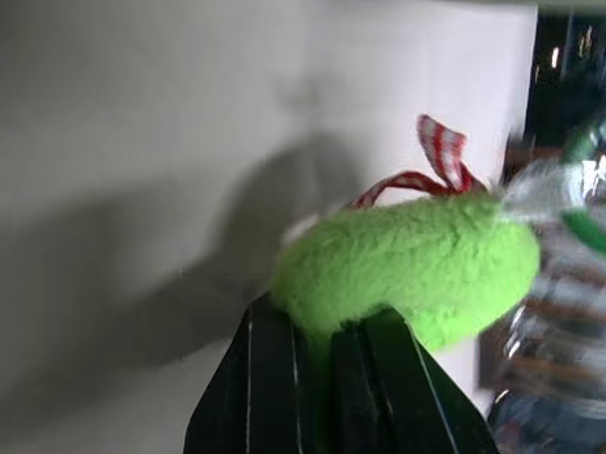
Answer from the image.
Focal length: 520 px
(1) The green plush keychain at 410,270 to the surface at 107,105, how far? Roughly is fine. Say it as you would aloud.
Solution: Five centimetres.
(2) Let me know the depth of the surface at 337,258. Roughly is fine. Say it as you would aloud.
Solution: Eight centimetres.
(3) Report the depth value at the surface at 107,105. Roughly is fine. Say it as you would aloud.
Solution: Seven centimetres.
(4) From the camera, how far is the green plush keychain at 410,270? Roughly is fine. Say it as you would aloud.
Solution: Eight centimetres.
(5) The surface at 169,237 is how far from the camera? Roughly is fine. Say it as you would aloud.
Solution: Nine centimetres.
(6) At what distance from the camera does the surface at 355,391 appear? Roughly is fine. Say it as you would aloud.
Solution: Seven centimetres.
